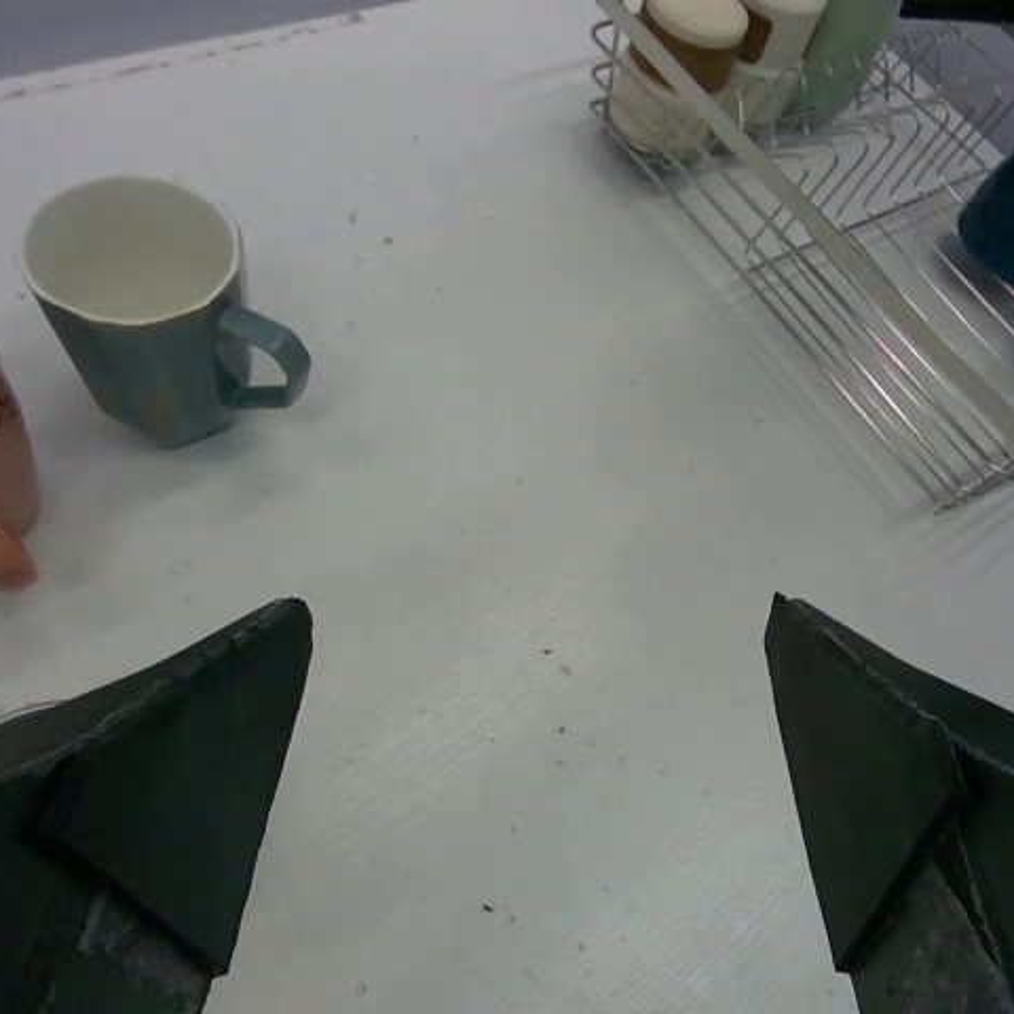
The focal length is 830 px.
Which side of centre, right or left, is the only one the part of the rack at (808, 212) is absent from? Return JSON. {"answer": "left"}
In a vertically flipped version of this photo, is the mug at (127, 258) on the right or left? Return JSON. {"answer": "left"}
